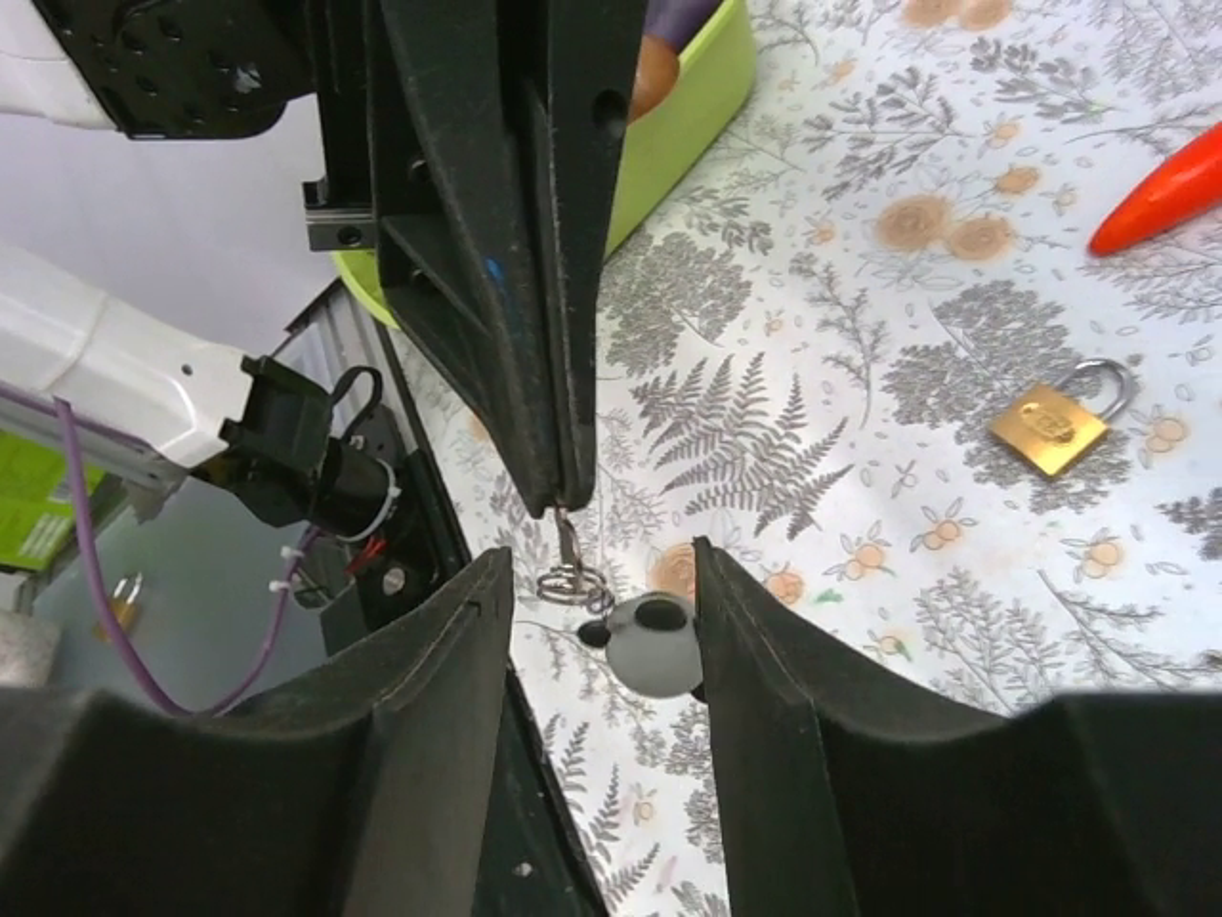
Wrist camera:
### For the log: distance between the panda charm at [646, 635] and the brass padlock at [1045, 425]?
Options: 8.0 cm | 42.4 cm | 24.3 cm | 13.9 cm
24.3 cm

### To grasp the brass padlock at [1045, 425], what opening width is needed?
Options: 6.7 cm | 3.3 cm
3.3 cm

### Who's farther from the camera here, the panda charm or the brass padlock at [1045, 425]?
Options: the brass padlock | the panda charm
the brass padlock

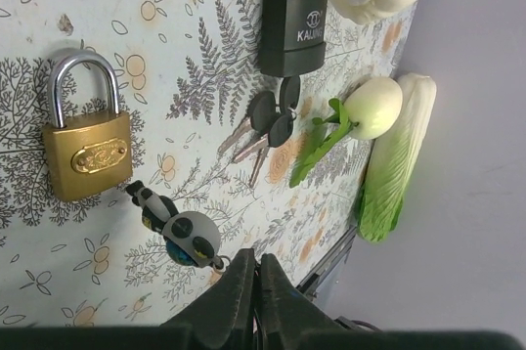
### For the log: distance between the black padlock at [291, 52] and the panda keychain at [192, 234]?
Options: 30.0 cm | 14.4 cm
14.4 cm

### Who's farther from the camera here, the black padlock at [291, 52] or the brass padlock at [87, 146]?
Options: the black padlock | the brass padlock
the black padlock

